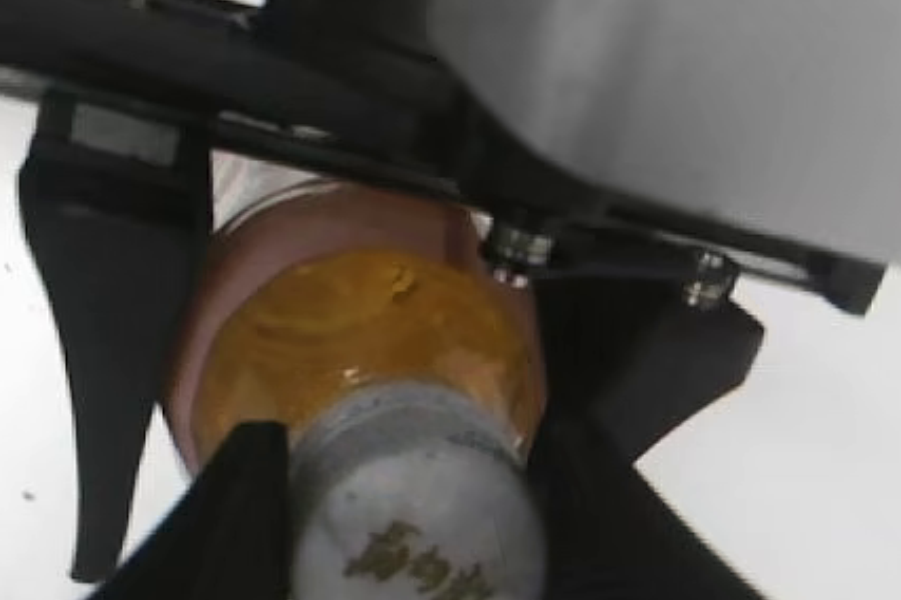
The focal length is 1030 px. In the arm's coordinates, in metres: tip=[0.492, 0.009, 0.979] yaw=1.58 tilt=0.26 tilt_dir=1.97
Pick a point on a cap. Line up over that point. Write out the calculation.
Cap: at (416, 552)
Going straight down, the gripper lands at: (421, 508)
Error right in the image ~ -0.004 m
Error up in the image ~ 0.004 m
Image right, in the arm's axes = (cos(yaw), sin(yaw)) = (cos(1.58), sin(1.58)) = (-0.009, 1.000)
Image up, in the arm's axes = (-sin(yaw), cos(yaw)) = (-1.000, -0.009)
Move = error right * image right + error up * image up = -0.004 * (-0.009, 1.000) + 0.004 * (-1.000, -0.009) = (-0.004, -0.004) m
Goal = tip + move = (0.492, 0.009) + (-0.004, -0.004) = (0.488, 0.005) m
Length of the move = sqrt((-0.004)**2 + (-0.004)**2) = 0.006 m
Already lined up (within 0.02 m)? 0.006 < 0.02, so yes
